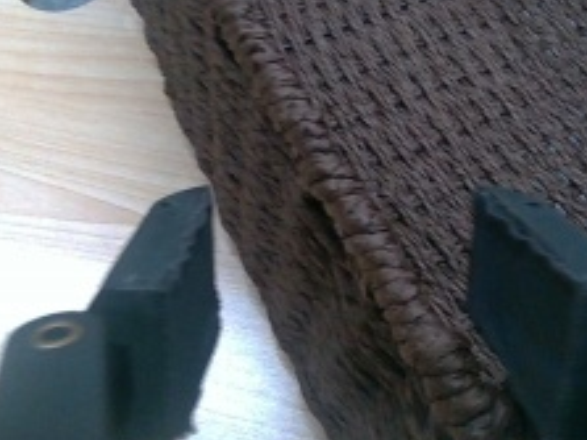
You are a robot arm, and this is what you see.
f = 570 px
In this photo, does point (90, 64) lie less than 0.14 m from the point the shot was taken from? No.
In this photo, does point (451, 140) lie less than 0.62 m from the point the shot was taken from? Yes.
In this photo, does point (222, 364) lie less than 0.35 m from the point the shot was taken from? Yes.
In this photo, does point (488, 159) lie less than 0.1 m from the point the shot was taken from? No.
In this photo, does point (435, 362) lie less than 0.04 m from the point the shot was taken from? No.
In this photo, does point (109, 388) lie less than 0.04 m from the point the shot was taken from? No.
